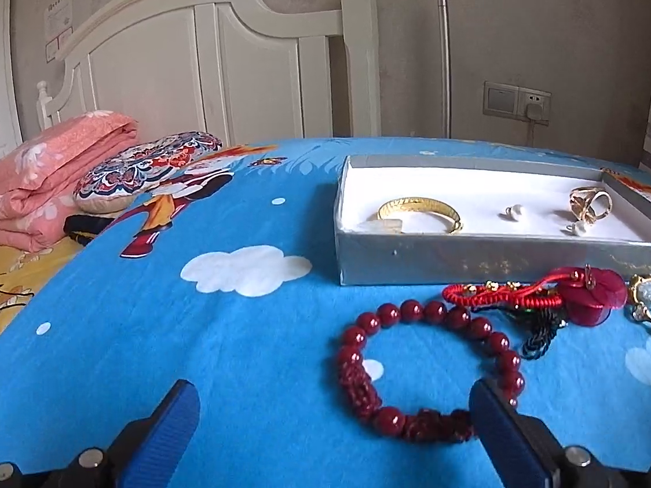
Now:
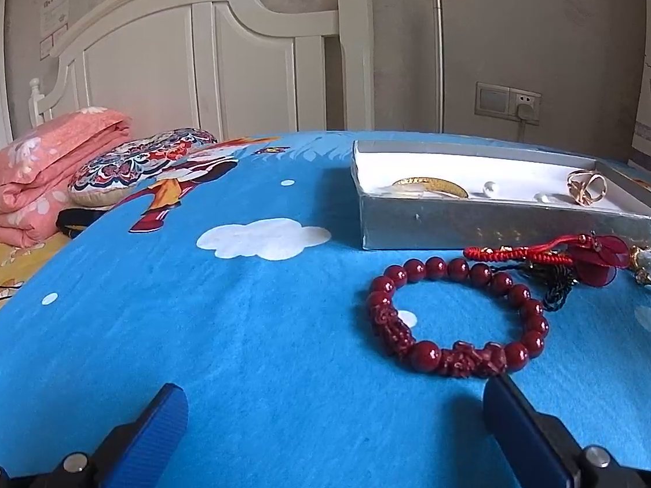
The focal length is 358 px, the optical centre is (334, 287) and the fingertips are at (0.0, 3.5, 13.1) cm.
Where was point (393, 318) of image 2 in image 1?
[358, 380]
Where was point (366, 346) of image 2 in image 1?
[327, 401]
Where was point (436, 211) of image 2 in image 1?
[416, 246]
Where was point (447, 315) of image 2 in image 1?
[416, 365]
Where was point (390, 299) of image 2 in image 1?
[359, 353]
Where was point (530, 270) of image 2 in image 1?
[514, 310]
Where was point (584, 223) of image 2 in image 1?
[579, 253]
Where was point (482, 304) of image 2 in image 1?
[456, 352]
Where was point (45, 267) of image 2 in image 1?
[43, 290]
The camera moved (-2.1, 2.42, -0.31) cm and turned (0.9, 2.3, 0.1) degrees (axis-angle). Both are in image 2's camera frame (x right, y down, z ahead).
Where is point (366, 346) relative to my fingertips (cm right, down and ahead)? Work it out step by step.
In image 1: (327, 401)
Lens distortion: small
With the camera's turn undone = (327, 401) rotated by (-0.9, -2.3, -0.1) degrees = (313, 407)
Parallax in y = 407 - 346 = 61 px
Pixels from centre = 407 - 287 = 120 px
Depth = (focal length · move down - pixels from centre · move ahead) / parallax = (358 · 2.42 - 120 · (-0.31)) / 61 = (866.36 - (-37.2)) / 61 = 903.56 / 61 = 14.8 cm
Right of the camera = (x - centre x) · depth / focal length = (366 - 334) · 14.8 / 358 = 1.3 cm
Down from the camera = (y - centre y) · depth / focal length = (346 - 287) · 14.8 / 358 = 2.4 cm
From the fingertips = (right, down, depth) - fingertips = (1.3, 2.4, 14.8) - (0.0, 3.5, 13.1) = (1.3, -1.1, 1.7) cm
Between the fingers? no
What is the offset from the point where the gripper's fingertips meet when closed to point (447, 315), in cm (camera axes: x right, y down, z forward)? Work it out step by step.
In image 1: (416, 365)
Lens distortion: small
With the camera's turn undone = (416, 365) rotated by (-0.9, -2.3, -0.1) degrees = (401, 370)
Parallax in y = 370 - 315 = 55 px
Pixels from centre = 370 - 287 = 83 px
Depth = (focal length · move down - pixels from centre · move ahead) / parallax = (358 · 2.42 - 83 · (-0.31)) / 55 = (866.36 - (-25.73)) / 55 = 892.09 / 55 = 16.2 cm
Right of the camera ≈ 5.3 cm
Down from the camera ≈ 1.3 cm
From the fingertips = (right, down, depth) - fingertips = (5.3, 1.3, 16.2) - (0.0, 3.5, 13.1) = (5.3, -2.2, 3.1) cm
Between the fingers? no
